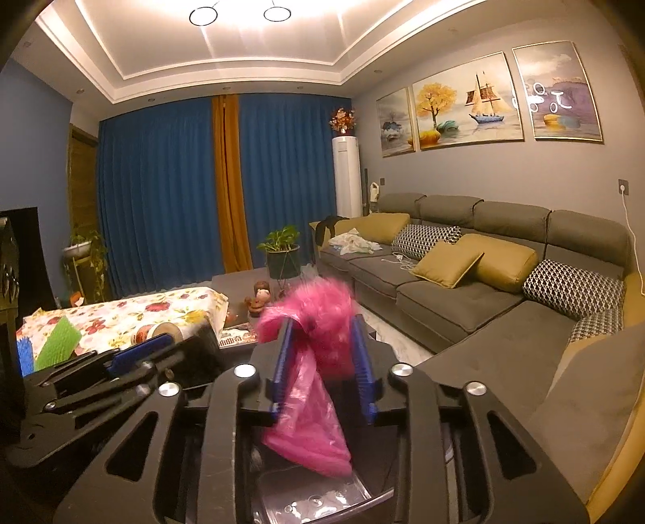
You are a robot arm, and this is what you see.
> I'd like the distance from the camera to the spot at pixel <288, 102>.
112.6 inches.
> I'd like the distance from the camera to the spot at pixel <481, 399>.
2.2 inches.
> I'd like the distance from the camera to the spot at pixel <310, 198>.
128.2 inches.
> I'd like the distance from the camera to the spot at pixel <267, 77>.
91.6 inches.
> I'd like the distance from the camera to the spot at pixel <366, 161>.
127.1 inches.
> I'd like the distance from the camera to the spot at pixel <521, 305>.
39.2 inches.
